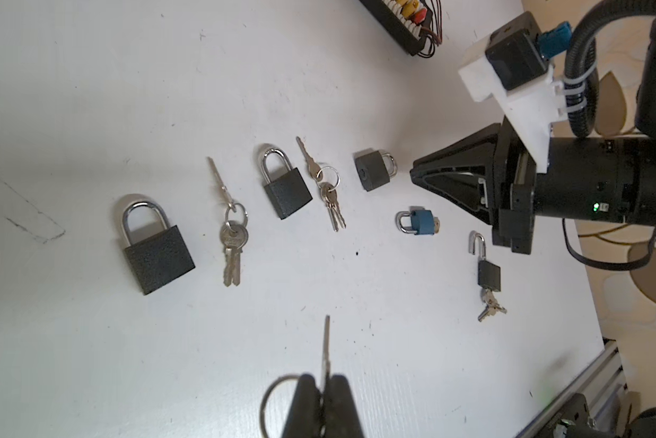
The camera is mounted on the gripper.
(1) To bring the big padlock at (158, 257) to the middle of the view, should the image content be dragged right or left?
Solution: right
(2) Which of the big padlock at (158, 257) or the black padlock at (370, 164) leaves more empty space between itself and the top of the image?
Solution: the big padlock
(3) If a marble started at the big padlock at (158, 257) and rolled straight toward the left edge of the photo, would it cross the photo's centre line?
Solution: no
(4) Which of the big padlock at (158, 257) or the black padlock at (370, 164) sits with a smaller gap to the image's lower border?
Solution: the big padlock
